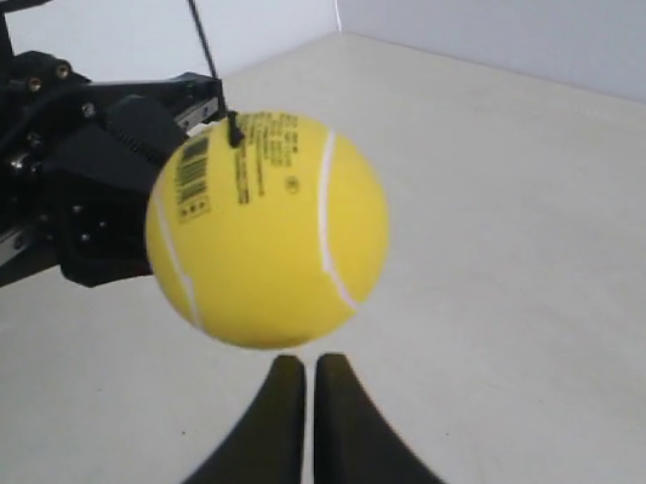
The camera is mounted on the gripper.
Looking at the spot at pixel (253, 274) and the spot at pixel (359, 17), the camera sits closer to the spot at pixel (253, 274).
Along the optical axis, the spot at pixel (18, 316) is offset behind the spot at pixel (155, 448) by 14.7 cm.
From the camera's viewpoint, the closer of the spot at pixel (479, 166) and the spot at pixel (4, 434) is the spot at pixel (4, 434).
